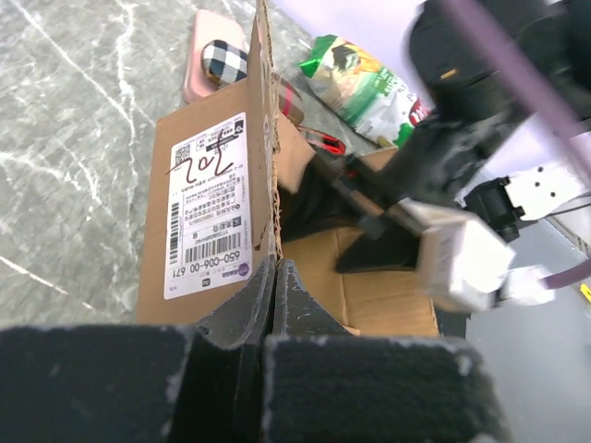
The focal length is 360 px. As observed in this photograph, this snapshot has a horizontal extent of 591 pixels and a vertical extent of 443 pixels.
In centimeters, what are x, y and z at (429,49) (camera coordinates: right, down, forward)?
(8.0, -10.3, 21.1)

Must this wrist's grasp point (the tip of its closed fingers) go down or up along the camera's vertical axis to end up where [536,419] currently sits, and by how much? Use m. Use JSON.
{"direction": "down", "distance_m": 0.287}

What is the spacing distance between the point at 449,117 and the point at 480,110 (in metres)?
0.022

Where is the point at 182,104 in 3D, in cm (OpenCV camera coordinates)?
(-14.3, -15.2, 46.1)

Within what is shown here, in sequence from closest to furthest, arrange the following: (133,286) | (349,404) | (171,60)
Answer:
(349,404) → (133,286) → (171,60)

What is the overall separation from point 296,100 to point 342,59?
0.106 metres

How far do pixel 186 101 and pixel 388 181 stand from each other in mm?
318

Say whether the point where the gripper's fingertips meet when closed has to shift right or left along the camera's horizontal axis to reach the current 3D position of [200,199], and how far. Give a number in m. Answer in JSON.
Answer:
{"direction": "left", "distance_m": 0.050}

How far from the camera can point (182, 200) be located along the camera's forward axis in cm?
22.5

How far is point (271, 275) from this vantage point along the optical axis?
0.394 ft

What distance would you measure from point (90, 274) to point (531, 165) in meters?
0.858

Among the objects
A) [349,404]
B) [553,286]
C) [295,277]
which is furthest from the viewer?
[553,286]

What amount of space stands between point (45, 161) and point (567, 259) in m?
1.025

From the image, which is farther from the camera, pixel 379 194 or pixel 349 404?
pixel 379 194

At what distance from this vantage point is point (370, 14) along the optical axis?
658 mm

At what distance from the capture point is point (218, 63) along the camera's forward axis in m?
0.422

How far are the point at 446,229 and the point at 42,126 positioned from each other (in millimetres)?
389

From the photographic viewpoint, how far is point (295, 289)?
0.105 metres

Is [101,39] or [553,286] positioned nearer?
[553,286]

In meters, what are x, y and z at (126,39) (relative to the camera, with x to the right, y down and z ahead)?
(-0.214, -0.237, 0.459)

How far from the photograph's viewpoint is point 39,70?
38.3cm

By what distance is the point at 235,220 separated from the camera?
0.642 feet

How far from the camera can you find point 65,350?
3.3 centimetres

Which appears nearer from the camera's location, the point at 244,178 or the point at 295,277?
the point at 295,277

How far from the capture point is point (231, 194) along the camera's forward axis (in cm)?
20.4

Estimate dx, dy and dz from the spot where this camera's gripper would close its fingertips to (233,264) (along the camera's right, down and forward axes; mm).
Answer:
(-25, 3, 35)

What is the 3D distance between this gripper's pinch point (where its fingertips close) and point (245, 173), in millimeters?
74
